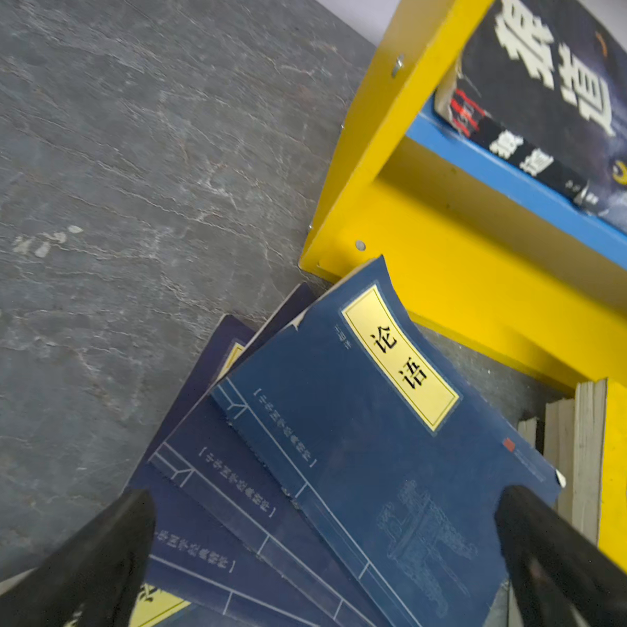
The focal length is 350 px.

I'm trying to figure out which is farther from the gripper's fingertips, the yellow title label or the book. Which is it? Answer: The yellow title label.
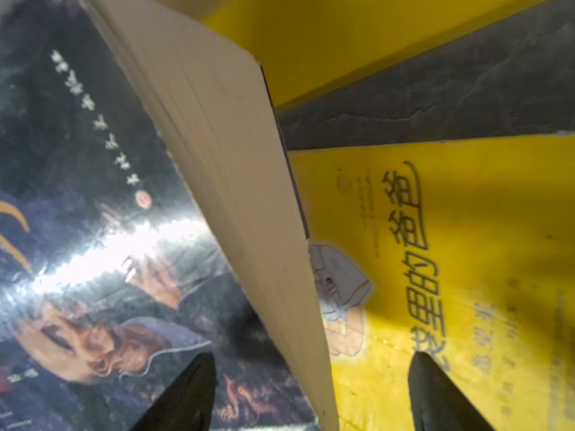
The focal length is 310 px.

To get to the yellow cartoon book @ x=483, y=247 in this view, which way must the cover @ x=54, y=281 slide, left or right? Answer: Right.
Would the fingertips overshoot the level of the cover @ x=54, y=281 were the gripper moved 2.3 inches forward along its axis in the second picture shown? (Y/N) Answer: Y.
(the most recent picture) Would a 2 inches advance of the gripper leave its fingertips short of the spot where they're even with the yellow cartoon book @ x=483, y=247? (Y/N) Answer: N.
